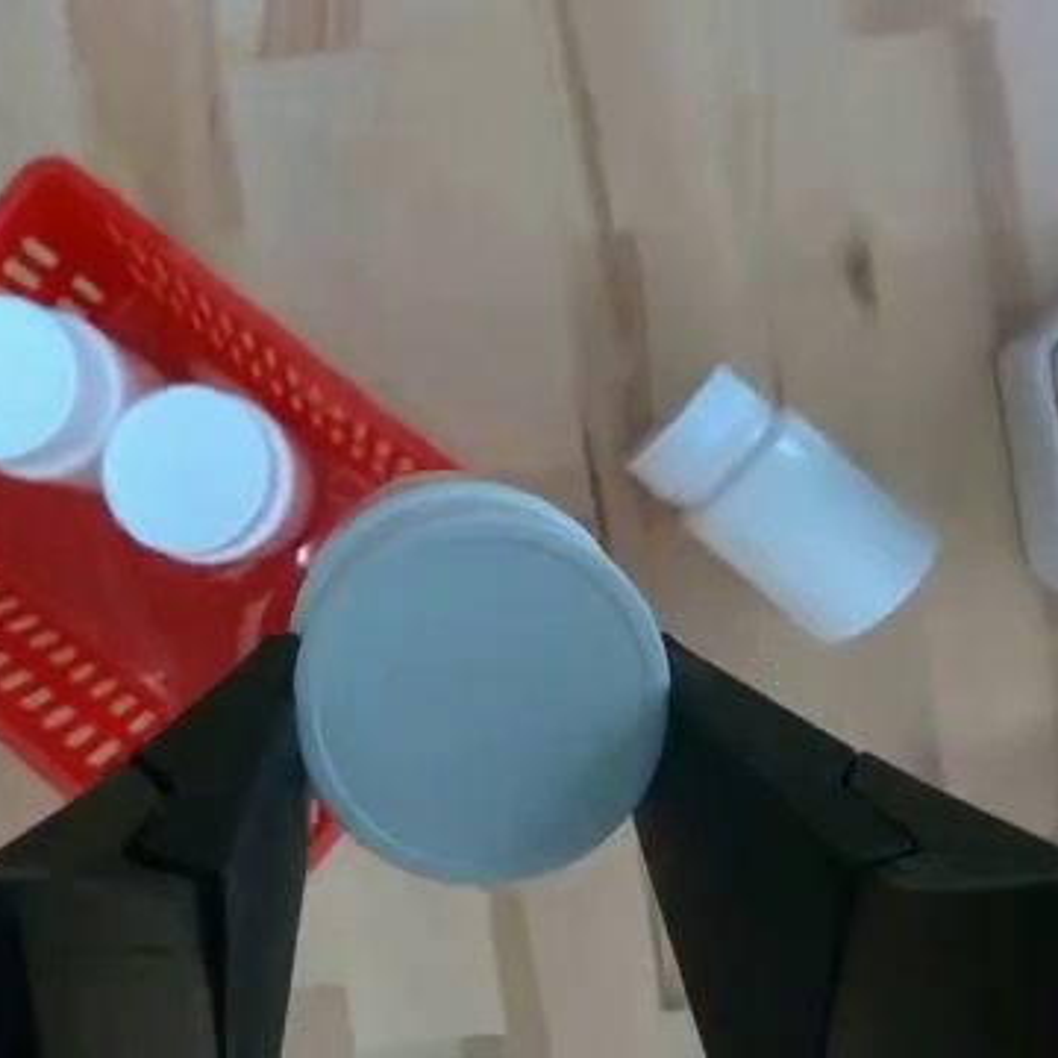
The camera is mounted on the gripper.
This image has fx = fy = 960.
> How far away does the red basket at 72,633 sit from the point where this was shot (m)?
The red basket at 72,633 sits about 0.269 m away.
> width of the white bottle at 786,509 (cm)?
3.8 cm or so.
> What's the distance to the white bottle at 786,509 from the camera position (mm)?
The white bottle at 786,509 sits about 231 mm away.
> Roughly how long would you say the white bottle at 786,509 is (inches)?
Roughly 2.8 in.
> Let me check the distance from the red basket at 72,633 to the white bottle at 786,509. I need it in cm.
roughly 19.2 cm
